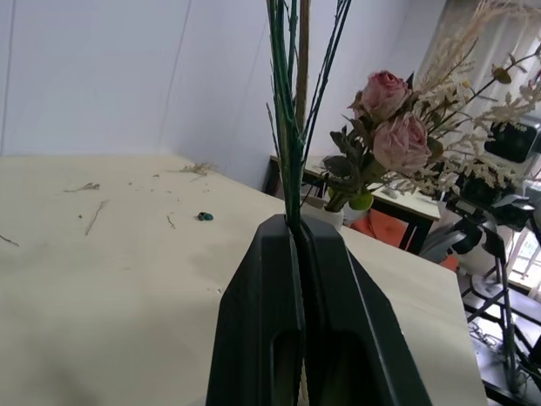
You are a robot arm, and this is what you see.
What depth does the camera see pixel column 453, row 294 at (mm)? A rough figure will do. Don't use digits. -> Five hundred seventy-three millimetres.
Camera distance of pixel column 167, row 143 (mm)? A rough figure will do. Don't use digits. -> Eight hundred forty-four millimetres.
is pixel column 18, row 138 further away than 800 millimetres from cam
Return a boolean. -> False
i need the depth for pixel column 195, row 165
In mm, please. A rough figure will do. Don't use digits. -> Eight hundred twenty-three millimetres.
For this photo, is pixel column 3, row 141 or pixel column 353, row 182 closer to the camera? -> Pixel column 353, row 182.
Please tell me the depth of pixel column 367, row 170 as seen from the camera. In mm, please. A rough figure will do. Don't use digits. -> Three hundred fifty-eight millimetres.
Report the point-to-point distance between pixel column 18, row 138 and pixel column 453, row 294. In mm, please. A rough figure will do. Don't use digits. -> Seven hundred sixty-nine millimetres.
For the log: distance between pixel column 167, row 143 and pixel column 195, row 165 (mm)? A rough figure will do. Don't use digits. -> Ninety-seven millimetres.
